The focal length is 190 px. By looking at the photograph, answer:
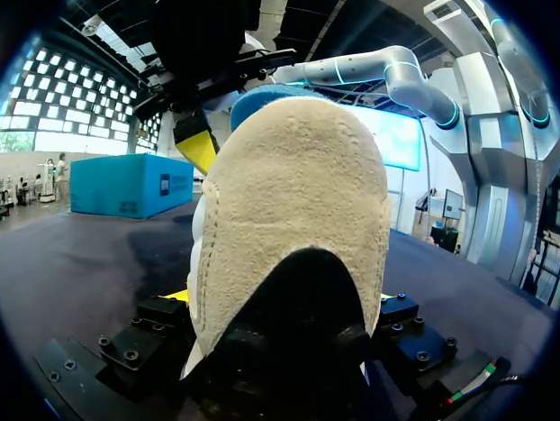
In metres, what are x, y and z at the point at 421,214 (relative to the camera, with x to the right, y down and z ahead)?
(2.195, 0.043, 2.355)

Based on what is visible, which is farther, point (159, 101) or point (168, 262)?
point (168, 262)

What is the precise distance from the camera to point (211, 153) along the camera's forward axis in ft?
0.352

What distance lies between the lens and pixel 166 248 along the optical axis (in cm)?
21.5

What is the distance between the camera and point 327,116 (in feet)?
0.163

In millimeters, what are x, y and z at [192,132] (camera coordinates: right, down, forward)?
(-58, -51, 109)

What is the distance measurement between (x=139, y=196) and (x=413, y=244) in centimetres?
59.1

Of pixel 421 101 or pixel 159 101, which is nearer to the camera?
pixel 159 101

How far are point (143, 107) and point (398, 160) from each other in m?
2.171

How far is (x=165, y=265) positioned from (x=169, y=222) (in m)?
0.196

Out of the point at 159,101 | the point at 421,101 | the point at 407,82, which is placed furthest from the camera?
the point at 421,101

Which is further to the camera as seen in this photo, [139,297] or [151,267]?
[151,267]

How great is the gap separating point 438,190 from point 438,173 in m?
0.286

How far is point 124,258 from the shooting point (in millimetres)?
161

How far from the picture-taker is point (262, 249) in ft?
0.159

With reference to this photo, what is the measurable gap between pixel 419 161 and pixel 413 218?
50.26 inches

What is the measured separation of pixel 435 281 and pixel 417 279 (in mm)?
30

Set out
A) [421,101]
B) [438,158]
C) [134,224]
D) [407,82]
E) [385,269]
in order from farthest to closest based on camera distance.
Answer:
[438,158] → [421,101] → [407,82] → [134,224] → [385,269]

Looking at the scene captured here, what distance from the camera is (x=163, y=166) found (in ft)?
1.302

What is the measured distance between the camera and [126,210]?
0.311m

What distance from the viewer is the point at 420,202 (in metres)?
2.399

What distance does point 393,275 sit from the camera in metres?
0.199

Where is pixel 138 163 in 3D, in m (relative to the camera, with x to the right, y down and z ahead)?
(-0.287, -0.097, 0.300)
